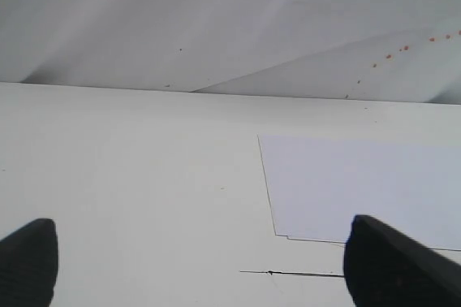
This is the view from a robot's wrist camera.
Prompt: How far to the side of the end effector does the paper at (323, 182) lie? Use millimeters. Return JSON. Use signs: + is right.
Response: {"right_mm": 149}

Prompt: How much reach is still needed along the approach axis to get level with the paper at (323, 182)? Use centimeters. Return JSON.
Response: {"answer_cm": 34.6}

